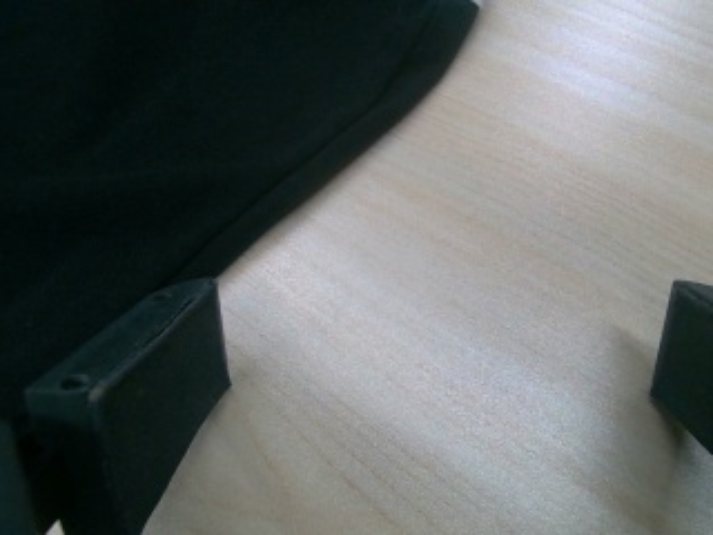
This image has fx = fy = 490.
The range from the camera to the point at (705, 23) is 15.1 cm.
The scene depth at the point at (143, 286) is 10.5 cm.
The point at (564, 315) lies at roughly 11.0 cm from the camera.
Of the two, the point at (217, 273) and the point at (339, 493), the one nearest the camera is the point at (339, 493).
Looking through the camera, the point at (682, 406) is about 8.0 cm away.
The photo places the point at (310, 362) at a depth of 10.9 cm.
